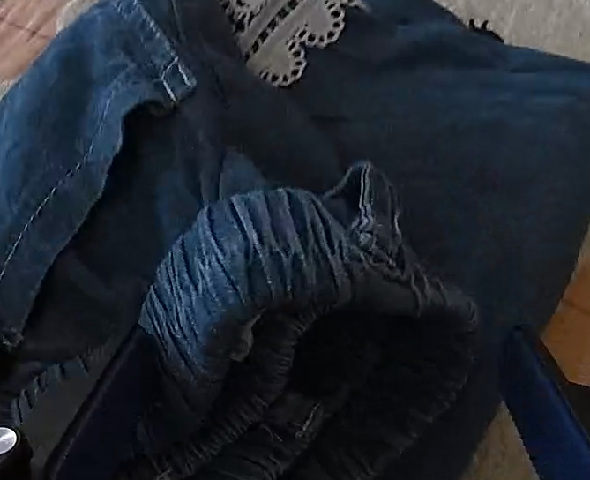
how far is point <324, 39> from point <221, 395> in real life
Approximately 4.8 inches.
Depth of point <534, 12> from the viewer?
Approximately 8.4 inches.
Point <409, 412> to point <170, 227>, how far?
Approximately 2.9 inches.
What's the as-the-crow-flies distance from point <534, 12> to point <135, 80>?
Approximately 7.0 inches.
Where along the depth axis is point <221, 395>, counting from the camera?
Approximately 4.3 inches.
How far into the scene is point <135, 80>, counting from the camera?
Approximately 5.9 inches.
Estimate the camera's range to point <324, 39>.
Approximately 6.8 inches.
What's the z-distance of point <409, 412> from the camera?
Approximately 4.6 inches.
